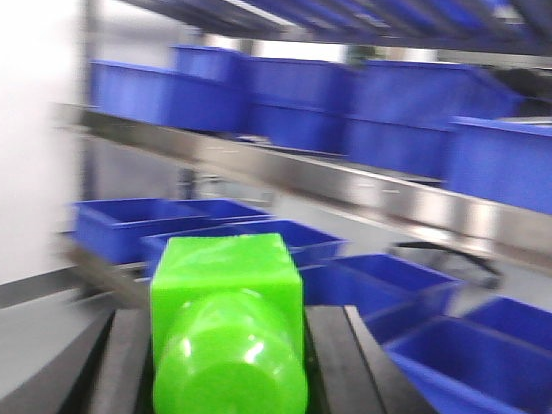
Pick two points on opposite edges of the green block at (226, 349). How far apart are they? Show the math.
Actual size: about 3.0 cm
Edge pixels: (153, 351), (304, 347)
Size in the image = sqrt((304 - 153)^2 + (351 - 347)^2) = 151 px
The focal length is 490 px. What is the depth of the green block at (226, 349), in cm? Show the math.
Depth = focal length * actual size / size in the image = 490 * 3.0 / 151 = 9.7 cm
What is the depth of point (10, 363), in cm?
184.0
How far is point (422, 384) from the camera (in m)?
1.107
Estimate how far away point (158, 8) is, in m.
2.028
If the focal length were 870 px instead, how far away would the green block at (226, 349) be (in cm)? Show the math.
Depth = focal length * actual size / size in the image = 870 * 3.0 / 151 = 17.3 cm
